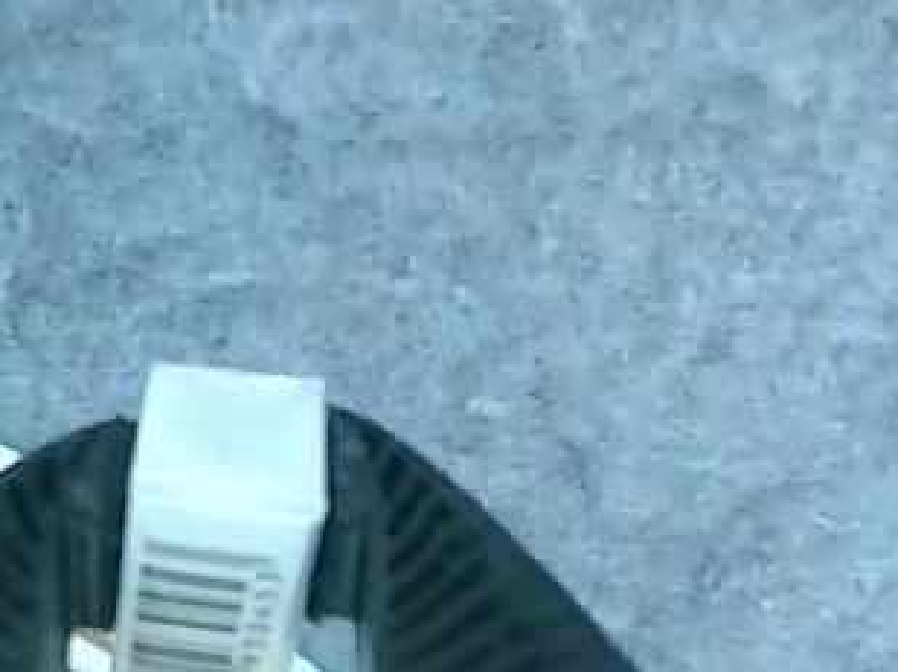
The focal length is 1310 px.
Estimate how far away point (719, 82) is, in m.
0.203
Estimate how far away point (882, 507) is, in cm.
22.1
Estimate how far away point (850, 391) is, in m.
0.215
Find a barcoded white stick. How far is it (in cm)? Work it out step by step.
Pixel: (199, 644)
Edges: (111, 633), (290, 653)
Size in the image = √((290 - 111)² + (653 - 633)²) = 180 px
Actual size ≈ 1.7 cm
Depth = focal length · actual size / size in the image = 1310 · 1.7 / 180 = 12.4 cm
